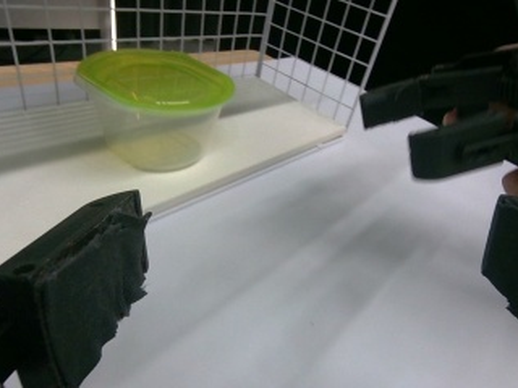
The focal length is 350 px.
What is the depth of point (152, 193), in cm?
25.0
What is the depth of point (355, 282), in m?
0.250
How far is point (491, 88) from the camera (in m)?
0.209
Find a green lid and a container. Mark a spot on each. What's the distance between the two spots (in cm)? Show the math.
Green lid: pixel (154, 80), depth ≈ 27.1 cm
Container: pixel (169, 109), depth ≈ 22.3 cm
Difference across the image ≈ 4.4 cm
Depth difference = 27.1 − 22.3 = 4.8 cm
Straight-line distance = √(difference across the image² + depth difference²) = √(4.4² + 4.8²) = 6.5 cm
